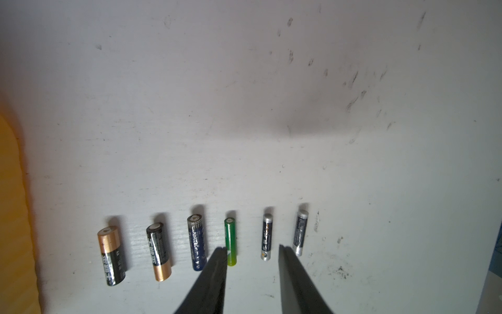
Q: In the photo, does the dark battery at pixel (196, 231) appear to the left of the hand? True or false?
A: True.
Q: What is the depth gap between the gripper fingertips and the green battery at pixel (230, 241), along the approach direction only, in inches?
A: About 2.0 in.
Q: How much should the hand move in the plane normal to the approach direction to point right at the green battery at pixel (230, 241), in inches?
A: 0.8 in left; 2.0 in down.
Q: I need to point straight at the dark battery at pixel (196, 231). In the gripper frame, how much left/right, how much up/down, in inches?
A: 1.9 in left; 1.5 in down.
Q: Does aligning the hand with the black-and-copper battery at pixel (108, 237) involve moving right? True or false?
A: False.
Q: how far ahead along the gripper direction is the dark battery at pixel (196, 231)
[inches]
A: About 1.9 in.
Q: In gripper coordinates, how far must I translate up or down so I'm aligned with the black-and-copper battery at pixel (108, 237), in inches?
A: 1.5 in down.
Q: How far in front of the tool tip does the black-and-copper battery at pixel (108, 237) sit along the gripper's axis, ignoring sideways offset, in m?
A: About 0.042 m.
